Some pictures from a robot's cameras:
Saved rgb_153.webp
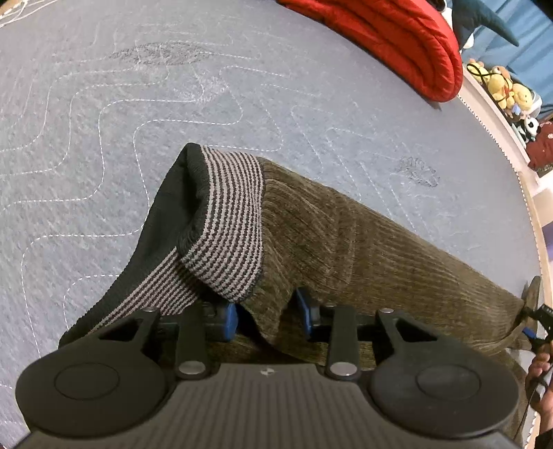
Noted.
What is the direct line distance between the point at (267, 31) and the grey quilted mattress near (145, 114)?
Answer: 14.5 inches
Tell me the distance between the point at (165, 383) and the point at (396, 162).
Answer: 16.3 inches
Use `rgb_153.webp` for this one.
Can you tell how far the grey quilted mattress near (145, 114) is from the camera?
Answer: 9.0 inches
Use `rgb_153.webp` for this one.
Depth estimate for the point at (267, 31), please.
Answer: 16.1 inches
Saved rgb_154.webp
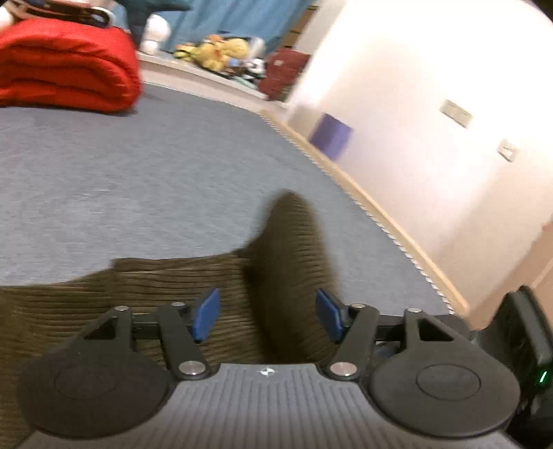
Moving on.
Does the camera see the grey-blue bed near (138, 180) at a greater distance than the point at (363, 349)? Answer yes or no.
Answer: yes
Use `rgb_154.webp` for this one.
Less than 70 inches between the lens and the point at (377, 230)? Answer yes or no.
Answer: yes
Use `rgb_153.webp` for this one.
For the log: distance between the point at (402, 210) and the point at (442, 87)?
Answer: 22.2 inches
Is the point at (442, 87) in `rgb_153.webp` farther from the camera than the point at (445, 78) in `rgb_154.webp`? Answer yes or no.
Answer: no
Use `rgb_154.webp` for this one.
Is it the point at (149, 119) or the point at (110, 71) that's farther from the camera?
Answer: the point at (149, 119)
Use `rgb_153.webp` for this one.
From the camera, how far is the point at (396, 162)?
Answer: 14.3 inches
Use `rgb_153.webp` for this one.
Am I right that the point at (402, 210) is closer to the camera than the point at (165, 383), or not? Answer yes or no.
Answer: no
